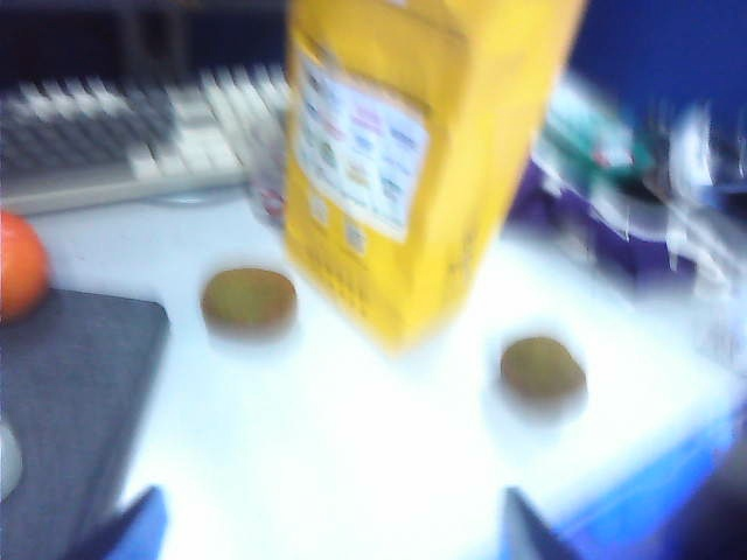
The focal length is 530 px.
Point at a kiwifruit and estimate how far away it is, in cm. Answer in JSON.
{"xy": [543, 369], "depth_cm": 38.6}
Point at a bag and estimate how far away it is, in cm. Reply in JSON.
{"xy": [407, 152], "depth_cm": 31.9}
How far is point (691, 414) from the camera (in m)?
0.442
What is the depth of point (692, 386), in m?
0.467
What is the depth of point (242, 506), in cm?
32.1
